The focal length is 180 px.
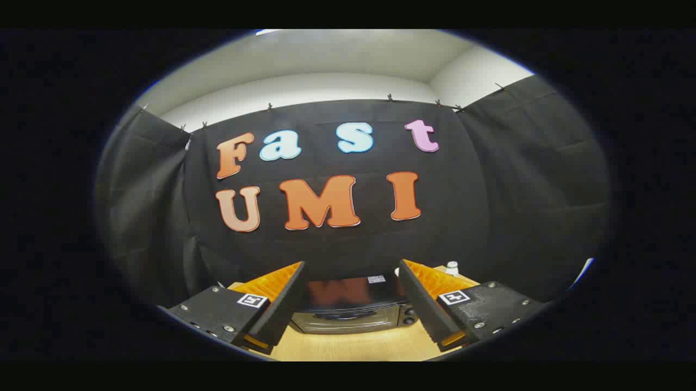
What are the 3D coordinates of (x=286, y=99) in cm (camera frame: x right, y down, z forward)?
(-63.7, -116.2, 137.3)

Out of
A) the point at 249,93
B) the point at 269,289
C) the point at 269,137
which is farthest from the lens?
the point at 249,93

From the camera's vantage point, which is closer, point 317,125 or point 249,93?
point 317,125

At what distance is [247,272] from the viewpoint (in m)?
0.852

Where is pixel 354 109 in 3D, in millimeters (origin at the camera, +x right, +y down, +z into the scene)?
(12, -612, 888)

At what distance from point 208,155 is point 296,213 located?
751 millimetres

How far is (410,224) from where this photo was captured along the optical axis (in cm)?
90.0

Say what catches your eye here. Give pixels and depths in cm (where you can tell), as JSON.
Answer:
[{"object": "small white bottle", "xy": [452, 267]}, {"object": "toaster oven", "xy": [353, 307], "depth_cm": 41.2}]

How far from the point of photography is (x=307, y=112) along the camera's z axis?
0.868m

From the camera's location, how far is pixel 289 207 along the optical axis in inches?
33.74

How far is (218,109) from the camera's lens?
1.203 meters

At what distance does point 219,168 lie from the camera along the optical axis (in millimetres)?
826

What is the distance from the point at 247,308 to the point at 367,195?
2.743 ft

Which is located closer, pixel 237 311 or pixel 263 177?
pixel 237 311

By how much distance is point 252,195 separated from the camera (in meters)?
0.845

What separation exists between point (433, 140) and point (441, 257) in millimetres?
799

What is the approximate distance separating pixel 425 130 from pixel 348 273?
3.369 feet

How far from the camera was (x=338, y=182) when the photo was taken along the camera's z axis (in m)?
0.871
